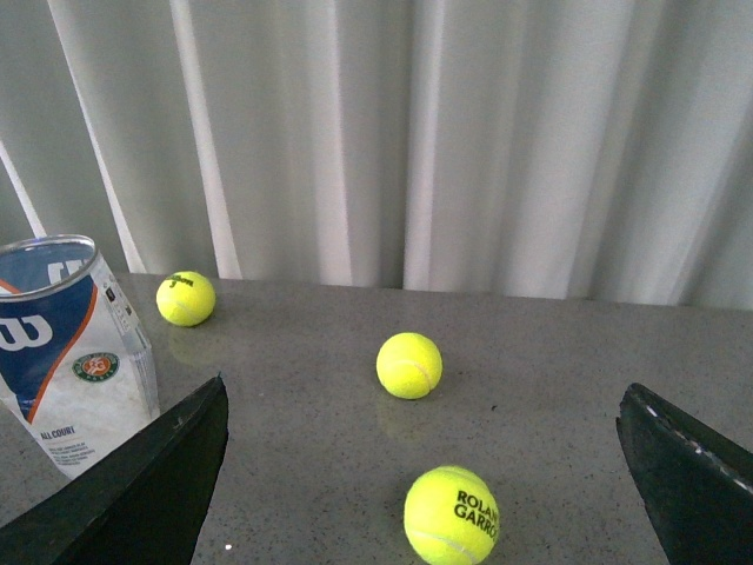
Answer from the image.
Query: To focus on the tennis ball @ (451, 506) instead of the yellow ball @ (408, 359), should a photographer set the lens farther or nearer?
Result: Nearer
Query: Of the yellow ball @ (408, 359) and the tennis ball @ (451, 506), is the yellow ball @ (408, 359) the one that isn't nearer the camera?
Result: Yes
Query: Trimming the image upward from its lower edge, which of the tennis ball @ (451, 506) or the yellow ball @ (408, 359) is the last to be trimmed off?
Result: The yellow ball
